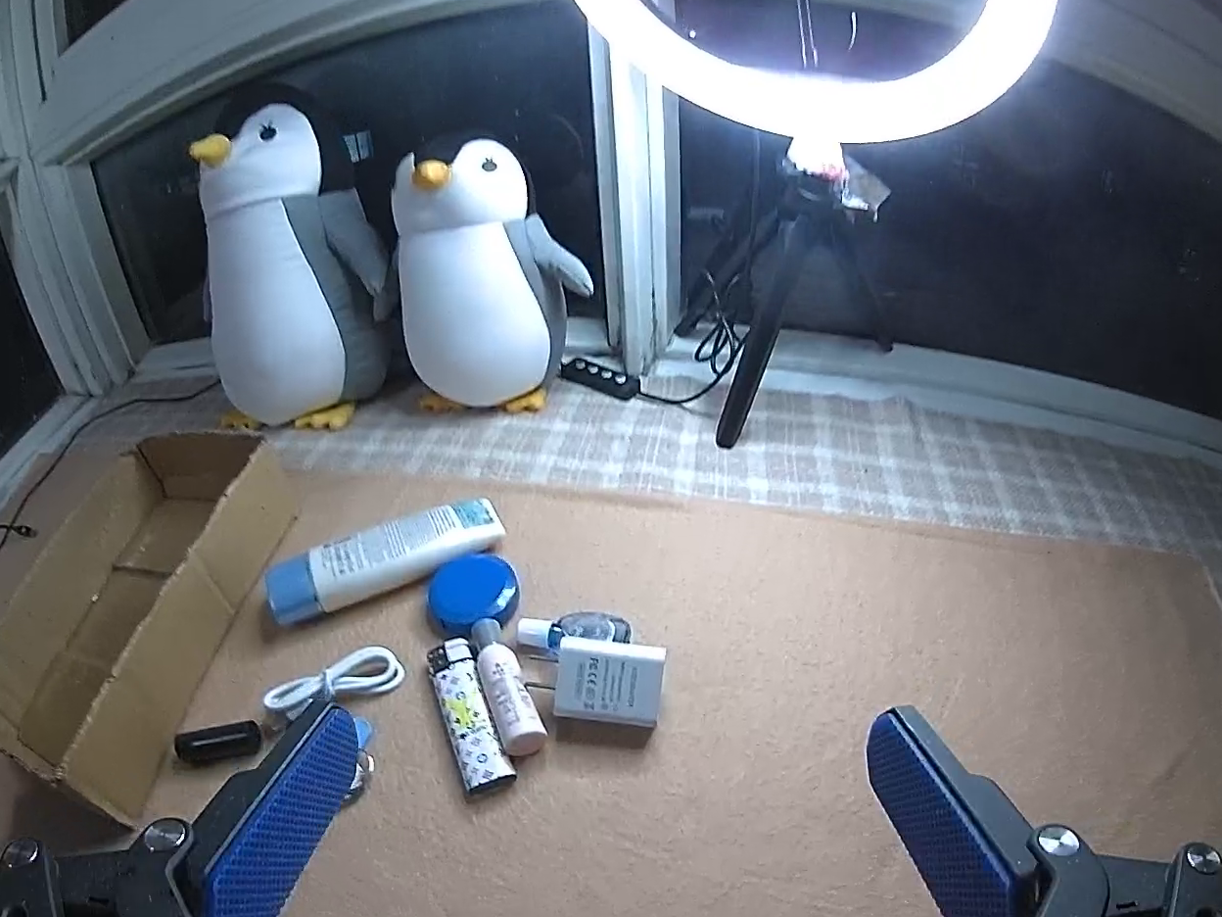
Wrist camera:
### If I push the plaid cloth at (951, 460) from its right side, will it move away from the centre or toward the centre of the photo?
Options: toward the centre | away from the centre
toward the centre

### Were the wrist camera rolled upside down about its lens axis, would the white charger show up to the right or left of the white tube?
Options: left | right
left

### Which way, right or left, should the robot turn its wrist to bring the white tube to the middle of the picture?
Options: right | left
left

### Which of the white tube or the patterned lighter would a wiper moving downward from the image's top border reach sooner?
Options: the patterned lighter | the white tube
the white tube

